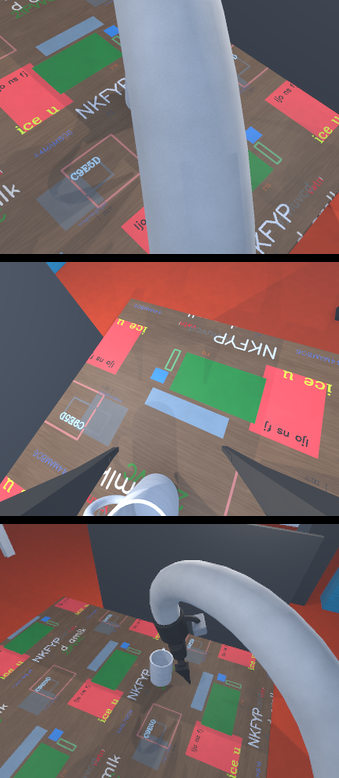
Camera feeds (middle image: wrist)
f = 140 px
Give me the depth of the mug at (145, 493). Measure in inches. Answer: 5.6 in, roughly.
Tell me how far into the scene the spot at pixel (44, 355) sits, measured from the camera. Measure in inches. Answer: The camera is 18.7 in from the spot at pixel (44, 355).
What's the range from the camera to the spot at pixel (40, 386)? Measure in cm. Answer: It's 49.8 cm away.
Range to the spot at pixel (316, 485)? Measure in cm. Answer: 20.1 cm, roughly.
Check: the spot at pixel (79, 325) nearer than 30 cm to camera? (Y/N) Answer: N
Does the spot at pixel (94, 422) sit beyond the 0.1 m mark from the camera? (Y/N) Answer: Y
